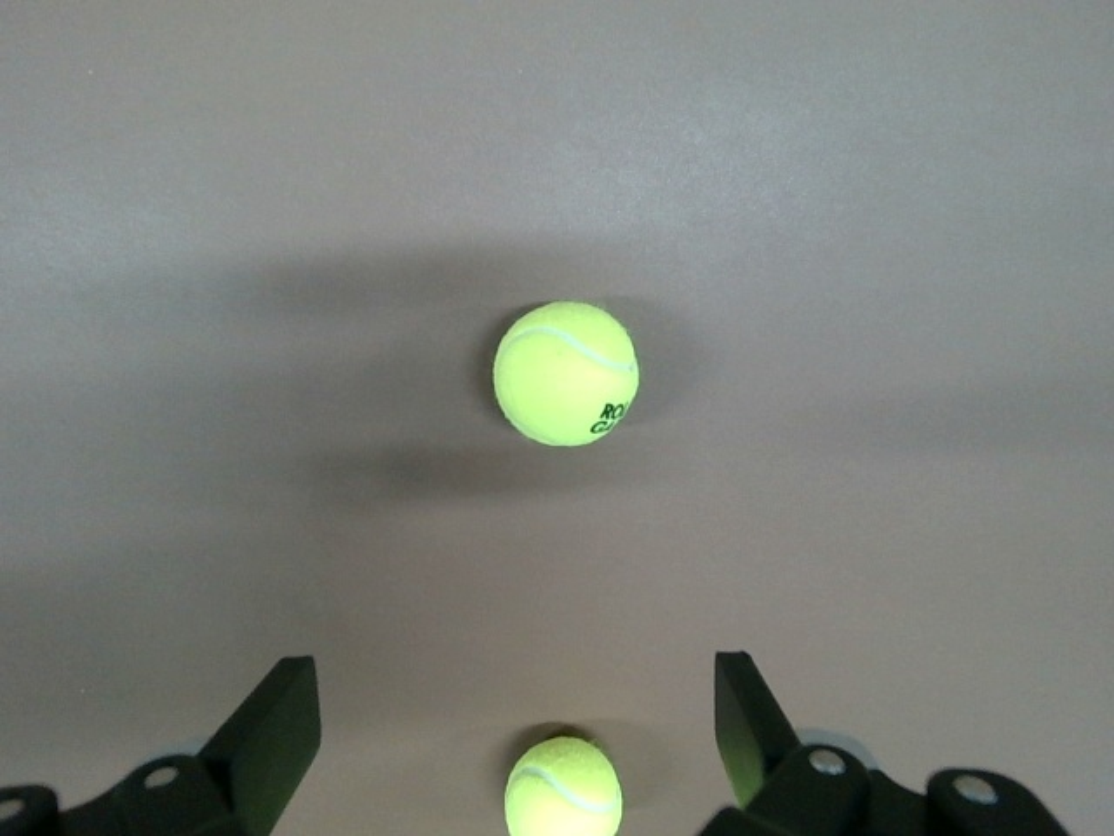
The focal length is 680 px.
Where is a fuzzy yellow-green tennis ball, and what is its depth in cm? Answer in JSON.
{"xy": [566, 364], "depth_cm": 29.7}
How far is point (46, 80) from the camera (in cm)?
31.5
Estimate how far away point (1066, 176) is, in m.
0.330
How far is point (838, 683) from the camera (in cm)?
40.5
